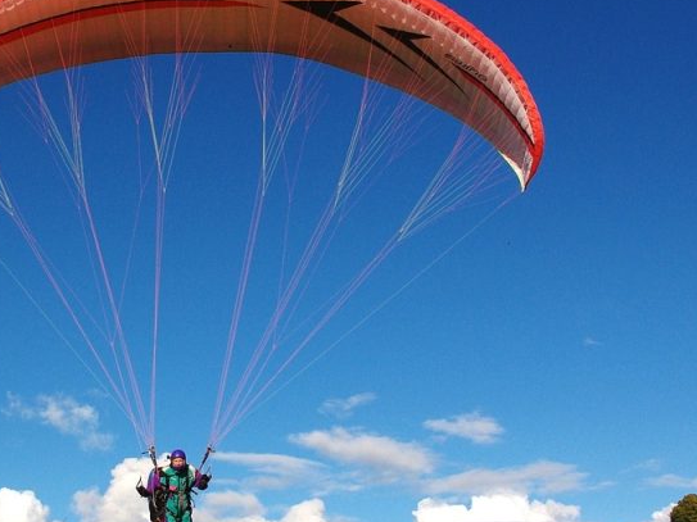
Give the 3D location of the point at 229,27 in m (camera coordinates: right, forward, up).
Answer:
(-2.08, 13.14, 4.01)

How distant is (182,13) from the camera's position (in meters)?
12.7

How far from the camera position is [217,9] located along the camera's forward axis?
41.8ft

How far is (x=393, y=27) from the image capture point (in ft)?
43.4

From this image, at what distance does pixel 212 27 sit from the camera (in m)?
13.1

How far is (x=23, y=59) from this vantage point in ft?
42.8

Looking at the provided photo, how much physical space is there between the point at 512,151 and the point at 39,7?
904 centimetres

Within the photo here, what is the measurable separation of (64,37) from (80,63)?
76cm

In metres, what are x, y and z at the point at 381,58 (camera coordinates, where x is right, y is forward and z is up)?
(0.52, 13.89, 3.56)

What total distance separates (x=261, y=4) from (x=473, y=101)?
4.42m

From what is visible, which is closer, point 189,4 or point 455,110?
point 189,4

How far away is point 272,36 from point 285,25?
359 millimetres

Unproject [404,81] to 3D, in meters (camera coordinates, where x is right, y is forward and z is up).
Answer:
(0.95, 14.42, 3.26)

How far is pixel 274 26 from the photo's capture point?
42.9 ft

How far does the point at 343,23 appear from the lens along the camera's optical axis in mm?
13196

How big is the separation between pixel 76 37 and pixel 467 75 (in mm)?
6832

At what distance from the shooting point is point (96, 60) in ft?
44.8

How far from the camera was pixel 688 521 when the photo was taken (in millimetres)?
63069

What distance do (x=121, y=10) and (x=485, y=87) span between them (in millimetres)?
6435
